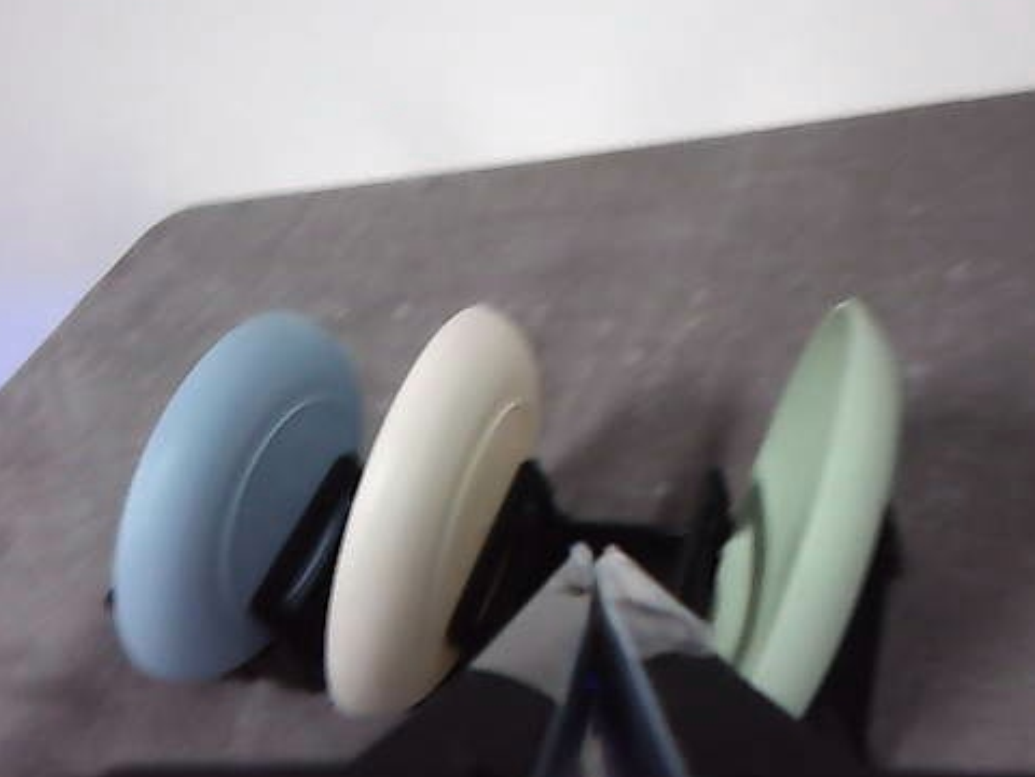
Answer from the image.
The overall length of the blue plate at (261, 417) works out to 7 inches.
The blue plate at (261, 417) appears at a camera distance of 18 inches.
